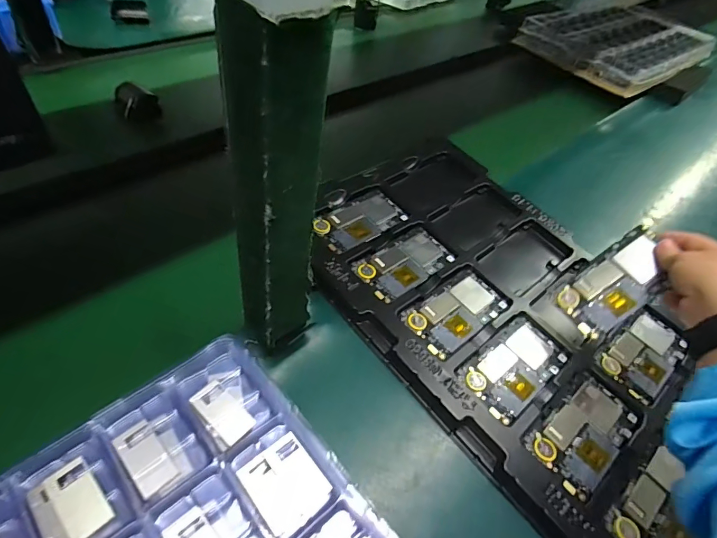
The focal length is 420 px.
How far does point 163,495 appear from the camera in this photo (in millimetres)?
239

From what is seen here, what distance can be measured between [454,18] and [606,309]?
3.541 ft

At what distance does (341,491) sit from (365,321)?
0.210 m

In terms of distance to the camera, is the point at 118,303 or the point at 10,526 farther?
the point at 118,303

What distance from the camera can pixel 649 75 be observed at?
0.890 metres

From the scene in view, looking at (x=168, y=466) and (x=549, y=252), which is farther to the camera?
(x=549, y=252)

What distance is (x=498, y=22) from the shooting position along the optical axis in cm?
121.8

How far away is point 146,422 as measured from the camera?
0.266 m

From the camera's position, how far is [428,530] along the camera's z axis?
34.3cm

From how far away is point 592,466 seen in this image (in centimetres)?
38.1

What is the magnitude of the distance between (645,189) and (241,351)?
29.00 inches

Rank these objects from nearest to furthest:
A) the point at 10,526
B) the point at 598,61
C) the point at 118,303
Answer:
the point at 10,526, the point at 118,303, the point at 598,61

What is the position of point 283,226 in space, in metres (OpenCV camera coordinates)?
(-0.050, -0.028, 0.280)

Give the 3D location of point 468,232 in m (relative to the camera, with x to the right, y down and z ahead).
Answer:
(0.146, -0.049, 0.555)

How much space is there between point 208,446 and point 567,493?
304 millimetres

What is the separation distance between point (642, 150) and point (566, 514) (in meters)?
0.735

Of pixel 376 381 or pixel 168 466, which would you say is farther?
pixel 376 381

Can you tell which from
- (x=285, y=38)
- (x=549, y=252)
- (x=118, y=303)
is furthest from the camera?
(x=549, y=252)

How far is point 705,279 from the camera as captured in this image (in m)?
0.347

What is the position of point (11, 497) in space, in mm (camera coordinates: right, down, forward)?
(-192, 126, 229)

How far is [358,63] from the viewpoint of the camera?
42.29 inches

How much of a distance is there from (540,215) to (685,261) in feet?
0.752

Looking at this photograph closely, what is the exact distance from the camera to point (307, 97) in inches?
8.69
